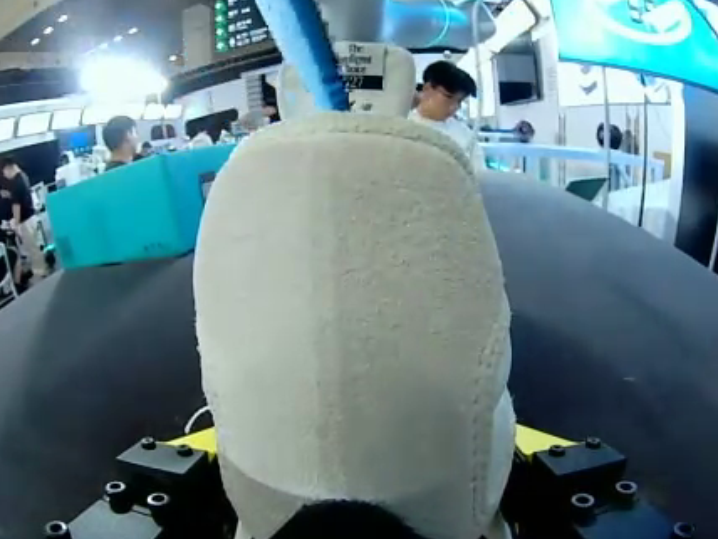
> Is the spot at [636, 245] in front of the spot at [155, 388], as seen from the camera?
no
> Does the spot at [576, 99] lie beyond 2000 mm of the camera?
yes
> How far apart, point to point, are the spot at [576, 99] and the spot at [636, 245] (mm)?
4429
